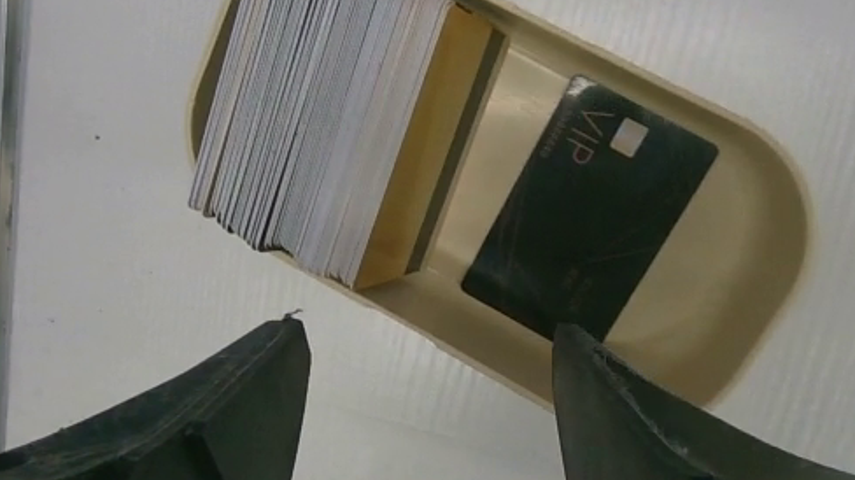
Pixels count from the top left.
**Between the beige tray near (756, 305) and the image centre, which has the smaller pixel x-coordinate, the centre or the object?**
the centre

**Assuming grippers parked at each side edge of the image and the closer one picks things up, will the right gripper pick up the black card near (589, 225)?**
yes

